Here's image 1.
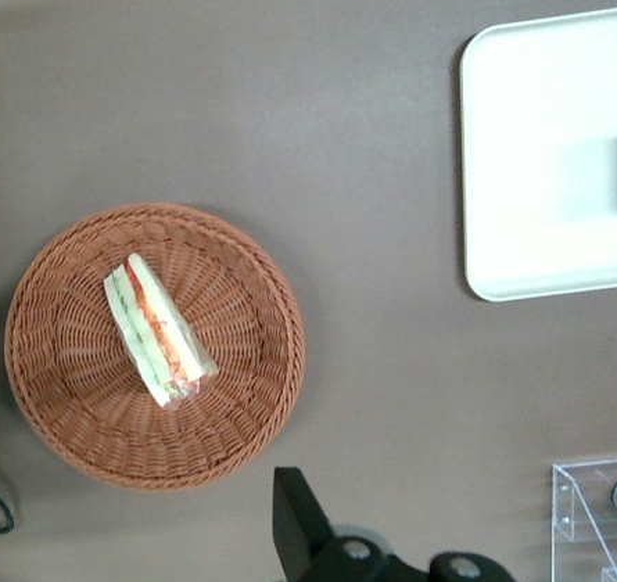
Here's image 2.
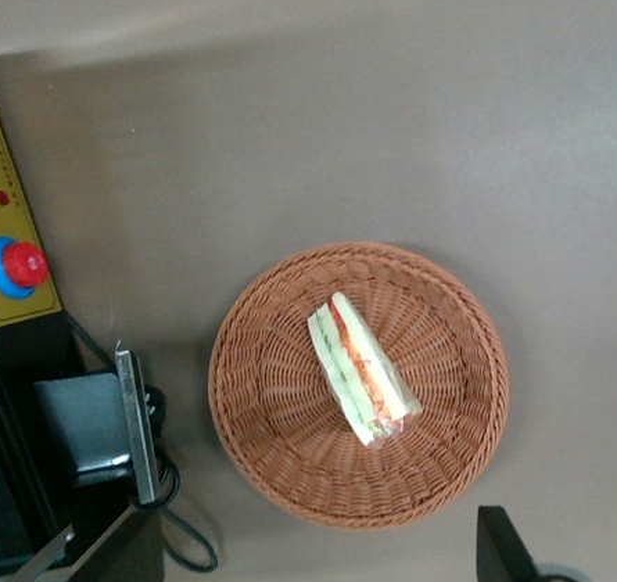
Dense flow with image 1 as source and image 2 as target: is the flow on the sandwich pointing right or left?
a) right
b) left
a)
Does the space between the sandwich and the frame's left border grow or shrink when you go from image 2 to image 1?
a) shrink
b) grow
a)
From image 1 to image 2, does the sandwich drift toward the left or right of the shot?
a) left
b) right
b)
